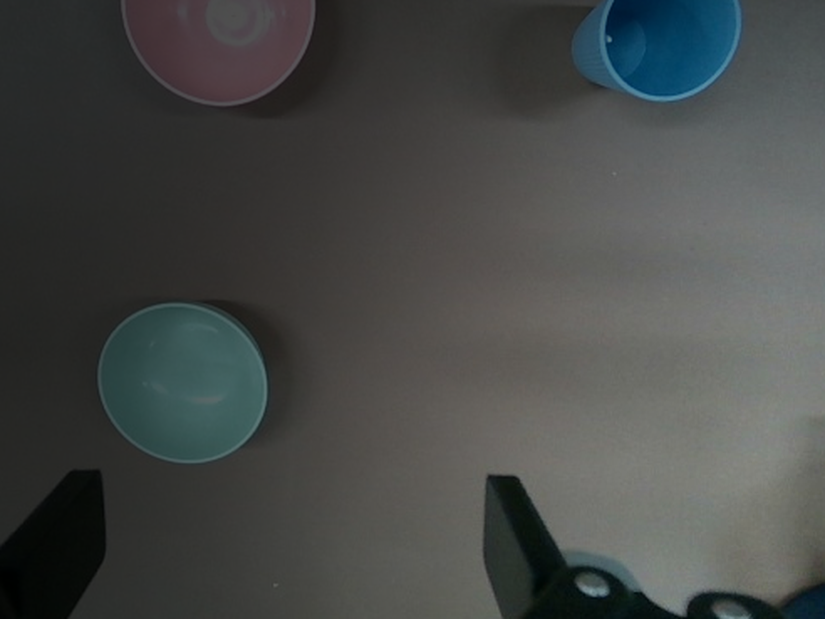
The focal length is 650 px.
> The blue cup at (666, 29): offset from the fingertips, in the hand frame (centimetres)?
right 24.0 / up 18.1 / forward 30.8
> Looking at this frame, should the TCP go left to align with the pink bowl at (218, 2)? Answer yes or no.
Yes.
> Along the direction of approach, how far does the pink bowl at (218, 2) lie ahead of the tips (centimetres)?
34.8
